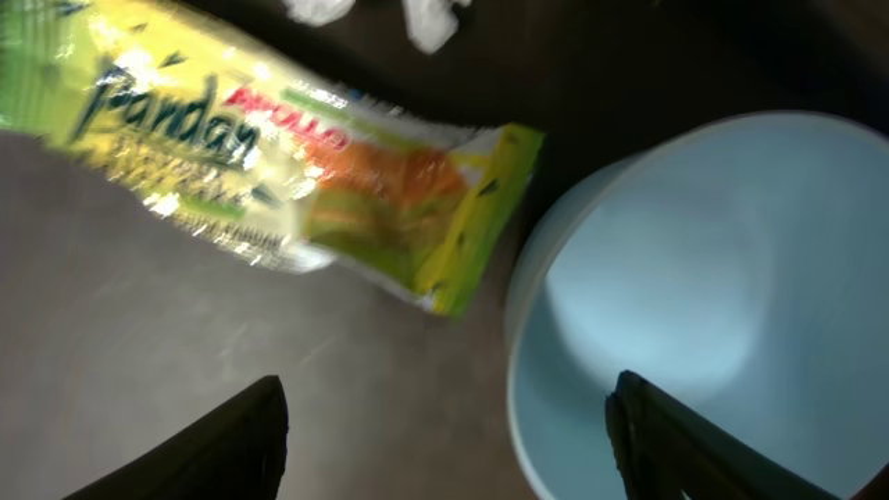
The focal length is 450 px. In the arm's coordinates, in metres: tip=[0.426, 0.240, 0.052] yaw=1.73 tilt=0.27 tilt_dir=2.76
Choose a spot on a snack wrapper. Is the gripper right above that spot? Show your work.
Snack wrapper: at (297, 174)
Spot straight below the gripper: (416, 318)
Offset right in the image: about -0.034 m
Offset up in the image: about 0.048 m
Image right, in the arm's axes = (cos(yaw), sin(yaw)) = (cos(1.73), sin(1.73)) = (-0.159, 0.987)
Image up, in the arm's axes = (-sin(yaw), cos(yaw)) = (-0.987, -0.159)
Move = offset right * image right + offset up * image up = -0.034 * (-0.159, 0.987) + 0.048 * (-0.987, -0.159) = (-0.042, -0.041) m
New position = tip + move = (0.426, 0.240) + (-0.042, -0.041) = (0.384, 0.199) m
Length of the move = sqrt((-0.042)^2 + (-0.041)^2) = 0.059 m
Lined up (within 0.02 m)? 0.059 >= 0.02, so no
